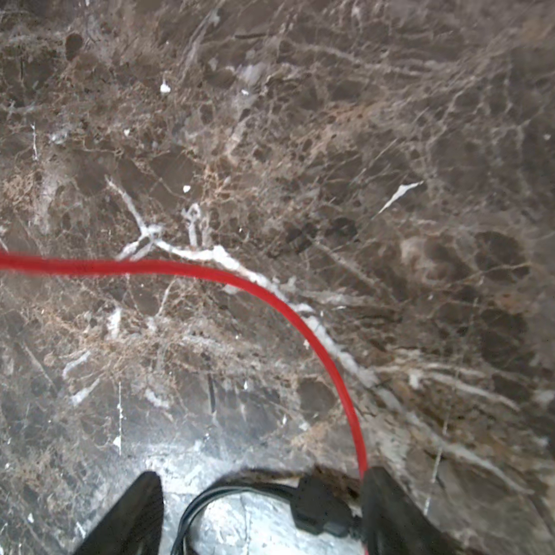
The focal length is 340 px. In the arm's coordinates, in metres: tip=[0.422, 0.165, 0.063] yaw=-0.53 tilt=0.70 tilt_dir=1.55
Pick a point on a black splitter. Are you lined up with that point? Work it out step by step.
Black splitter: at (319, 510)
Spot straight below the gripper: (303, 439)
Gap right in the image ≈ 0.009 m
Gap up in the image ≈ -0.020 m
Image right, in the arm's axes = (cos(yaw), sin(yaw)) = (cos(-0.53), sin(-0.53)) = (0.863, -0.506)
Image up, in the arm's axes = (-sin(yaw), cos(yaw)) = (0.506, 0.863)
Move = gap right * image right + gap up * image up = 0.009 * (0.863, -0.506) + (-0.020) * (0.506, 0.863) = (-0.002, -0.022) m
Target = tip + move = (0.422, 0.165) + (-0.002, -0.022) = (0.420, 0.143) m
Distance to move = sqrt((-0.002)^2 + (-0.022)^2) = 0.022 m
Lined up (within 0.02 m)? 0.022 >= 0.02, so no
